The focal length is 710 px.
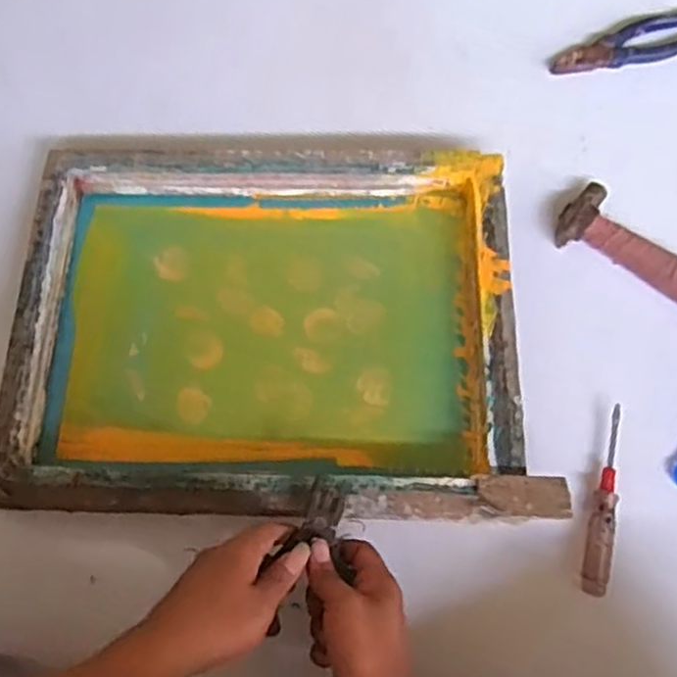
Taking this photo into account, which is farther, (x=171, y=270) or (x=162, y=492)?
(x=171, y=270)

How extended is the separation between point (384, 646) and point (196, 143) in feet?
1.65

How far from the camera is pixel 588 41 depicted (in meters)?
0.82

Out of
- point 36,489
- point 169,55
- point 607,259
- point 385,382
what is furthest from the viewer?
point 169,55

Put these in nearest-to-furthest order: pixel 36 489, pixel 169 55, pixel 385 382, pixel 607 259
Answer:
pixel 36 489 → pixel 385 382 → pixel 607 259 → pixel 169 55

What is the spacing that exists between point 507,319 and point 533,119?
276 mm

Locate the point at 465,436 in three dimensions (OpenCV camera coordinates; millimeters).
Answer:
(114, 89, 647)

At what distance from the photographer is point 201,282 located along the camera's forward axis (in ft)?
2.27

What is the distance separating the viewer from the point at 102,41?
0.81 metres

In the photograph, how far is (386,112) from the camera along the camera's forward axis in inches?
32.19

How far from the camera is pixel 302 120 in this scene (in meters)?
0.82

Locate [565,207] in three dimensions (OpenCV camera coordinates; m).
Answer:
(0.227, -0.132, 0.736)

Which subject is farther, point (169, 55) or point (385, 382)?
point (169, 55)

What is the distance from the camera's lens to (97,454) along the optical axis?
626 millimetres

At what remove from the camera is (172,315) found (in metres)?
0.68

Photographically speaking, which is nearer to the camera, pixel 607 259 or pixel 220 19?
pixel 607 259

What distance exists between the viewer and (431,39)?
0.82 m

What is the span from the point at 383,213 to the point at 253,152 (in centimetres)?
14.6

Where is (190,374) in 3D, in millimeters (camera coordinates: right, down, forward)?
(-141, 35, 661)

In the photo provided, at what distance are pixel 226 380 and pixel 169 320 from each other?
0.271 feet

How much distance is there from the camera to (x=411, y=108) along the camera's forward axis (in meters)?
0.81

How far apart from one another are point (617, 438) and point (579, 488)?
0.06 metres

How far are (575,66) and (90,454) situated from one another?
662mm
